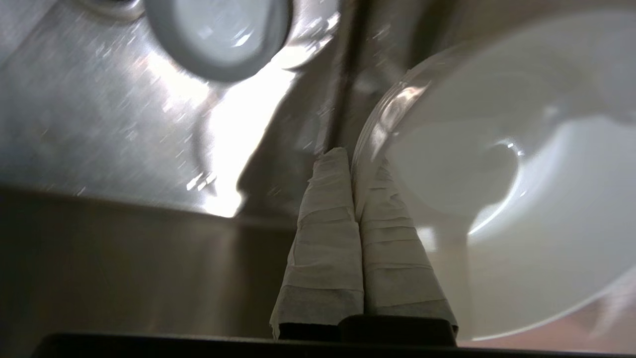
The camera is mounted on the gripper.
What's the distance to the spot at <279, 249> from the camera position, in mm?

422 mm

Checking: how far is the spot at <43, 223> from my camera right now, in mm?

379 mm

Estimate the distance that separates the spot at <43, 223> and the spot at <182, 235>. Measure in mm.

159 mm

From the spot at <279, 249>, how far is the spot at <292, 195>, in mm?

73 mm

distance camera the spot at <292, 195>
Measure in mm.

430 mm

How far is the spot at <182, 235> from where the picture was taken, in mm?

405 mm

